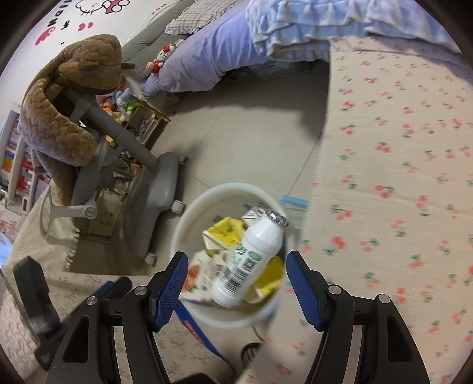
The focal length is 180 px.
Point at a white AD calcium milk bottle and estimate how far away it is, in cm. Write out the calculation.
Pixel: (262, 242)
Edges: (235, 250), (264, 268)
Span in pixels = √((264 − 235)² + (268 − 250)²) = 34 px
Physical span ≈ 3.2 cm
Distance from the camera = focal length × physical span / span in pixels = 180 × 3.2 / 34 = 16.9 cm
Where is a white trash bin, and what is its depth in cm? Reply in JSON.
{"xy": [230, 199], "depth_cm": 26.2}
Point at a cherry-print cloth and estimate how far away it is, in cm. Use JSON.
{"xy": [390, 221], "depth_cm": 11.0}
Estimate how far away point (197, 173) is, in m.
0.828
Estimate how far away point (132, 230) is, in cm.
87.7
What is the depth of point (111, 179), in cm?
125.2
